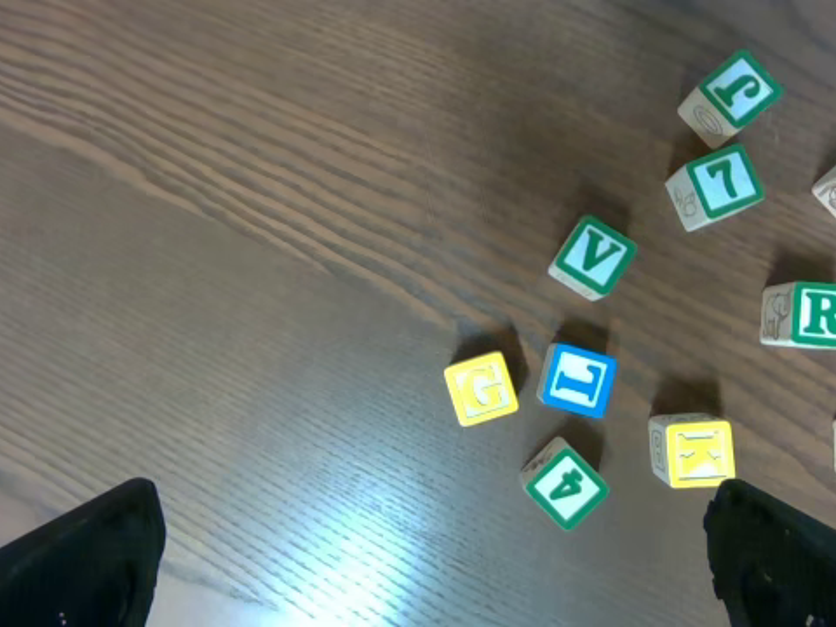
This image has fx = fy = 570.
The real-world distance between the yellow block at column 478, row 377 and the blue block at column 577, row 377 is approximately 1.9 in.
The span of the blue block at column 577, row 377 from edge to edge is 1.3 in.
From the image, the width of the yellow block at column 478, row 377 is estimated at 1.2 in.
